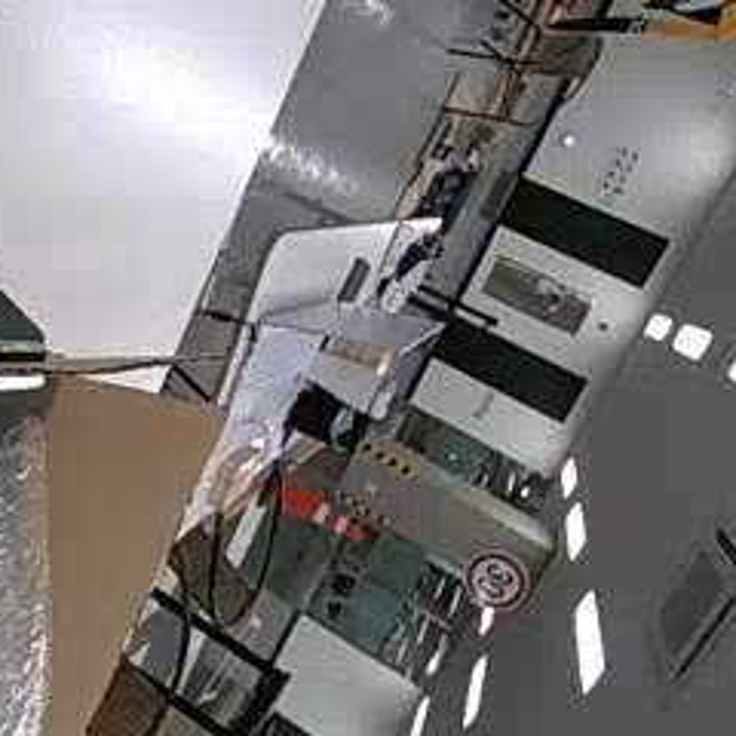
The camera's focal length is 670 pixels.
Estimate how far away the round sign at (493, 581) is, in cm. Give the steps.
Actual span ~ 45.5 cm
Edges: (464, 581), (529, 581)
Span in pixels = 529 - 464 = 65 px
Depth = focal length * actual span / span in pixels = 670 * 45.5 / 65 = 469.0 cm
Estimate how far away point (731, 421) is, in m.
4.788
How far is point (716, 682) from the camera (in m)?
3.268
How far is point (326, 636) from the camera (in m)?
10.858
